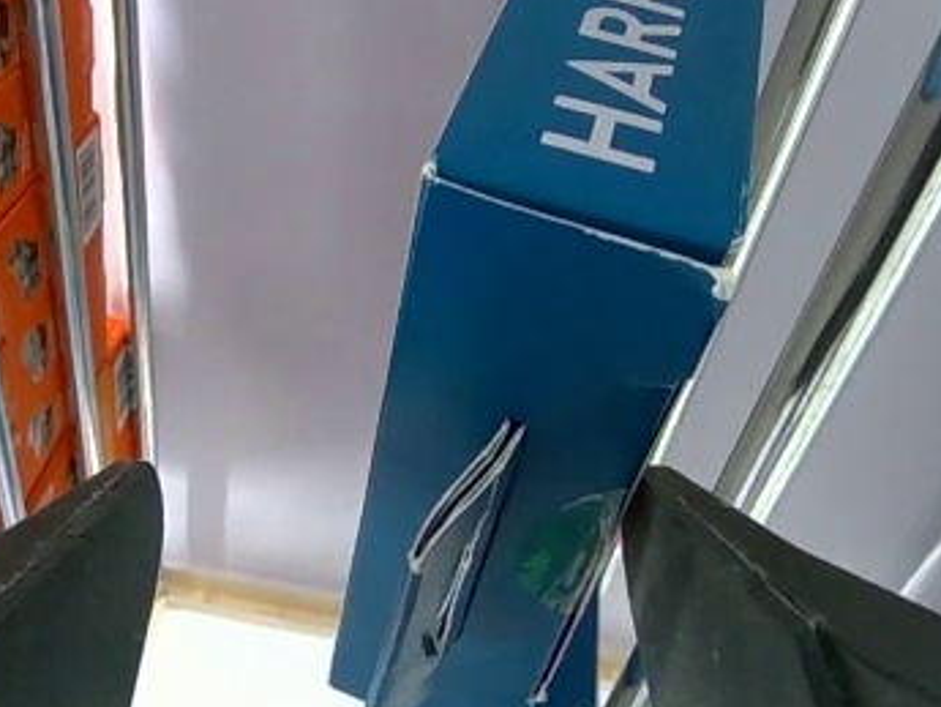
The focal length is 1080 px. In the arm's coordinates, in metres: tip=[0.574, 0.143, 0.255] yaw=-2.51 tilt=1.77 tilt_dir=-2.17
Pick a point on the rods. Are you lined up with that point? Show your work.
Rods: at (890, 233)
Where the gripper would land if lowered straight down: (371, 472)
Gap right in the picture: about 0.035 m
Gap up in the picture: about -0.030 m, after correcting for the viewing angle (in raw pixels, the point is above the landing spot)
Picture right, in the arm's axes = (cos(yaw), sin(yaw)) = (cos(-2.51), sin(-2.51)) = (-0.807, -0.590)
Picture up, in the arm's axes = (-sin(yaw), cos(yaw)) = (0.590, -0.807)
Move = gap right * picture right + gap up * picture up = 0.035 * (-0.807, -0.590) + (-0.030) * (0.590, -0.807) = (-0.046, 0.004) m
New position = tip + move = (0.574, 0.143) + (-0.046, 0.004) = (0.528, 0.147) m
Distance to move = sqrt((-0.046)^2 + 0.004^2) = 0.046 m
Lined up (within 0.02 m)? 0.046 >= 0.02, so no
